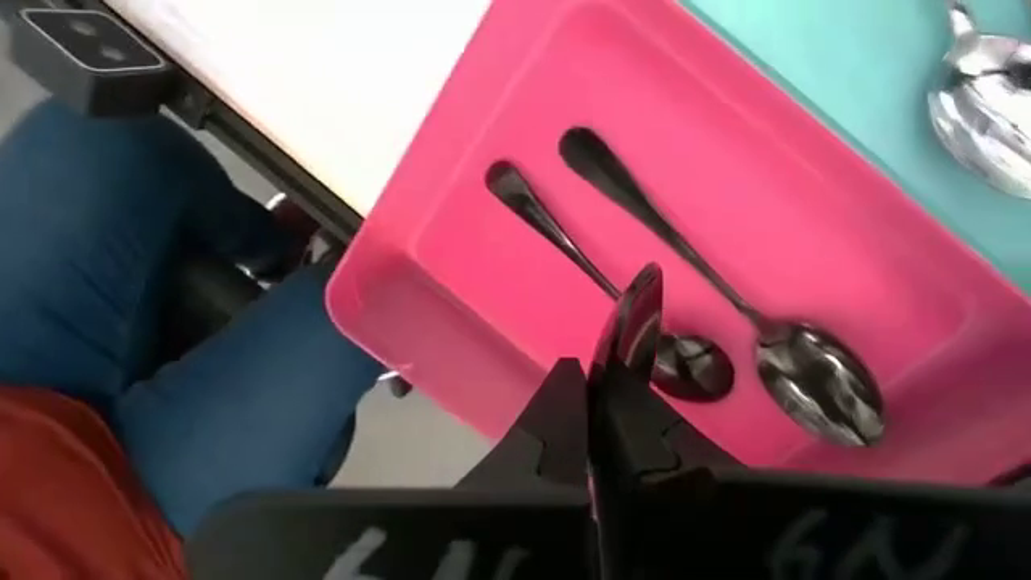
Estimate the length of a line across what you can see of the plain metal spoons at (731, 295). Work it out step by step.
Real span ≈ 20.4 cm
Edge pixels: (568, 132), (877, 441)
Apparent span = √((877 − 568)² + (441 − 132)²) = 437 px
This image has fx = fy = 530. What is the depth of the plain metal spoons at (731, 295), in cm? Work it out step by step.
Distance from the camera = focal length × real span / apparent span = 530 × 20.4 / 437 = 24.7 cm
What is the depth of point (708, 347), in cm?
26.5
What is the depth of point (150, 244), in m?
0.549
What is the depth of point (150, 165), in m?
0.537
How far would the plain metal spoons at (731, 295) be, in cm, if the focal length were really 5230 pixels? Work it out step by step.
Distance from the camera = focal length × real span / apparent span = 5230 × 20.4 / 437 = 244.1 cm
